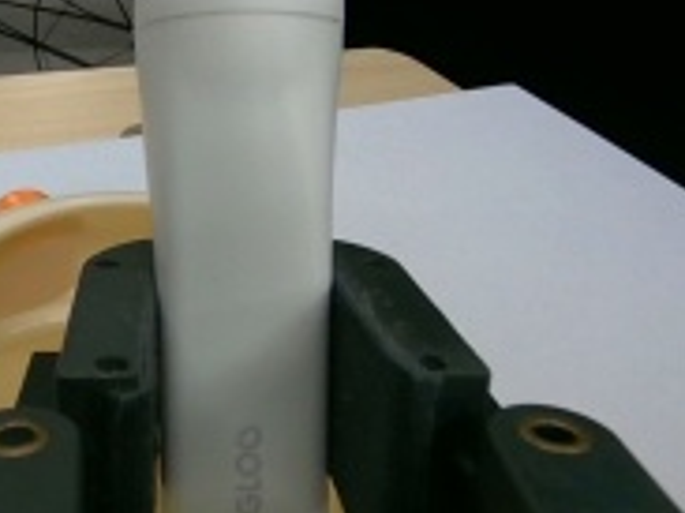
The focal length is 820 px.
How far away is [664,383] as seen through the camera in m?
0.338

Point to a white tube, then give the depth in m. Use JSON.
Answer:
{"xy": [245, 177], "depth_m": 0.085}

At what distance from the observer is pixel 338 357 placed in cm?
9.2

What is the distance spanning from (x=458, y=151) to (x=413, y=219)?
8.3 cm

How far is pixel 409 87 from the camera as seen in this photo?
559 millimetres

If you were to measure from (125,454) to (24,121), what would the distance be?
35.8cm

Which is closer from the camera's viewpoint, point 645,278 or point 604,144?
point 645,278

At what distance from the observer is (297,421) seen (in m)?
0.092

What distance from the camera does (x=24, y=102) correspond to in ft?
1.330

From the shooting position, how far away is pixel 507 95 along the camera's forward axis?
1.741 ft

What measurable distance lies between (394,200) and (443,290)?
0.063 meters

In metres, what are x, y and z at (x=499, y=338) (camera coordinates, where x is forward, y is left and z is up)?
(0.327, -0.057, -0.031)

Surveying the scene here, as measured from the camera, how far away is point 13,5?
6.549ft

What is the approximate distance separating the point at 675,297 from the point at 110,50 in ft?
5.955

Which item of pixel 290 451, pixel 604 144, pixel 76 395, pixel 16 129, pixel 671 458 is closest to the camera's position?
pixel 76 395

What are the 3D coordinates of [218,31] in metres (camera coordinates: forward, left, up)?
(0.082, 0.013, 0.023)

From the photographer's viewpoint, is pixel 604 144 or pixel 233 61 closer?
pixel 233 61

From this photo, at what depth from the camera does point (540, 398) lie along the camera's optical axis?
30.7 cm
